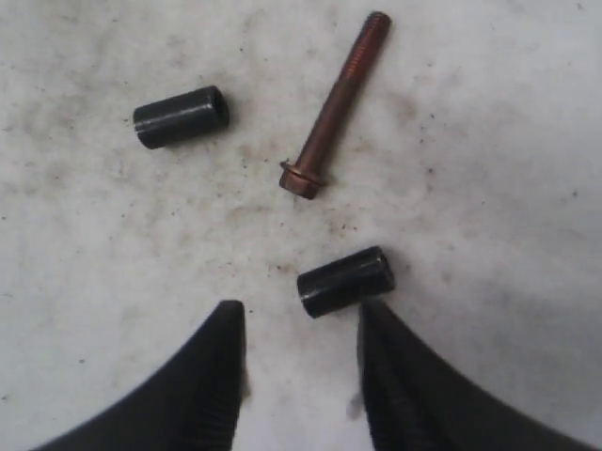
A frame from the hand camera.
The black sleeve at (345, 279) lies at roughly 17.0 cm from the camera.
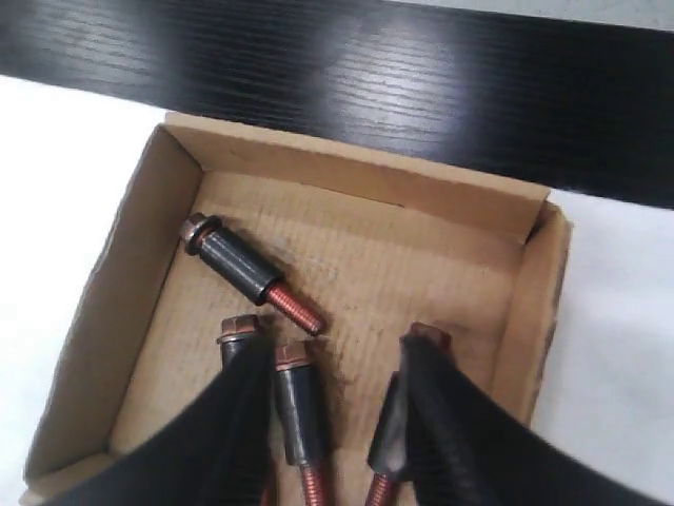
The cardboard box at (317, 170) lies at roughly 21.0 cm from the camera.
